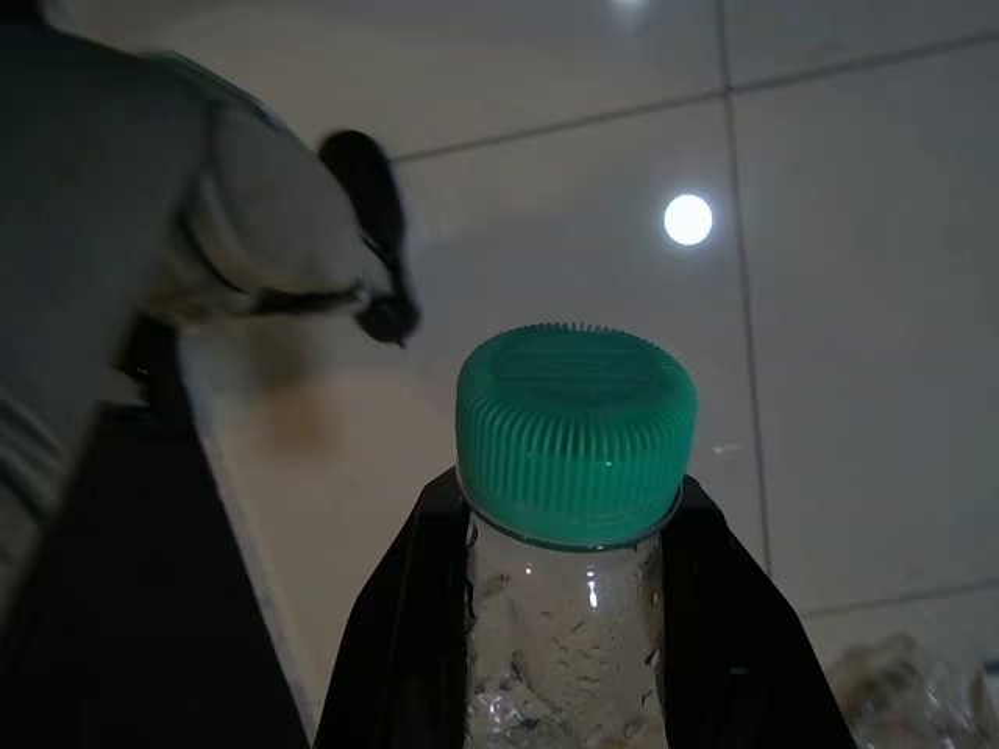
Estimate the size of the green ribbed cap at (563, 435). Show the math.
Actual size: about 2.7 cm
Opposite edges: (456, 435), (692, 435)
Apparent size = 692 - 456 = 236 px
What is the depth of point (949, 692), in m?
0.681
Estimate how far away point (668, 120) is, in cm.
59.2
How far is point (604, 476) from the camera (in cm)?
6.8
